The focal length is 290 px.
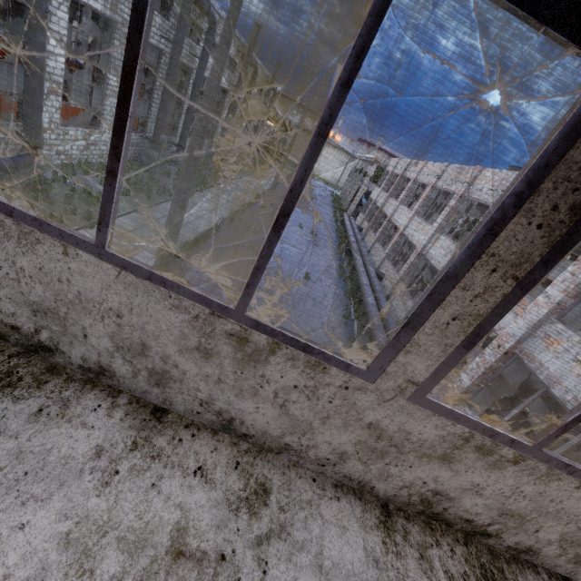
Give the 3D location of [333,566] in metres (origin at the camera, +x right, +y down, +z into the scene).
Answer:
(0.22, 1.41, 1.49)

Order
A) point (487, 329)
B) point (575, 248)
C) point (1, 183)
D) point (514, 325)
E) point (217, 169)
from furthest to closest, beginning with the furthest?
1. point (217, 169)
2. point (575, 248)
3. point (1, 183)
4. point (514, 325)
5. point (487, 329)

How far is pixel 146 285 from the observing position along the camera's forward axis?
1411 mm

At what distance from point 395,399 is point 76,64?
1651 inches

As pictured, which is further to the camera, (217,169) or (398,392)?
(217,169)

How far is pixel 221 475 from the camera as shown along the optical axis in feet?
5.27

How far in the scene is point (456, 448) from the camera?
165 centimetres

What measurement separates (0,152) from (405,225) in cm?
2155

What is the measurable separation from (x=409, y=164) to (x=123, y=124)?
2993 centimetres

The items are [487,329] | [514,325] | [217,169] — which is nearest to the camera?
[487,329]

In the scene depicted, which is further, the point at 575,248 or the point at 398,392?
the point at 575,248

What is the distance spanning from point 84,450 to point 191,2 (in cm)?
2349

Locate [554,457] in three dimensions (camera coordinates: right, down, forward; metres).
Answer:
(1.45, 0.92, 1.60)

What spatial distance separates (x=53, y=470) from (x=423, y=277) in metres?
27.2

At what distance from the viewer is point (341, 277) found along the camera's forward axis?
19.3 m

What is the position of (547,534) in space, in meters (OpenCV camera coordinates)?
(1.67, 1.58, 1.89)

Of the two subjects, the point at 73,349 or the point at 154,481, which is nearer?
the point at 154,481

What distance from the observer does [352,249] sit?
22.8 metres

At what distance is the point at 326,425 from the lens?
169cm

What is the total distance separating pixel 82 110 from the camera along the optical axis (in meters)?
18.0

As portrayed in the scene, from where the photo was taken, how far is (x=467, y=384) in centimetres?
913

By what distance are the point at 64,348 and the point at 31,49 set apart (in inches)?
570

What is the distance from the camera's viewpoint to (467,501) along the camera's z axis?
6.03ft
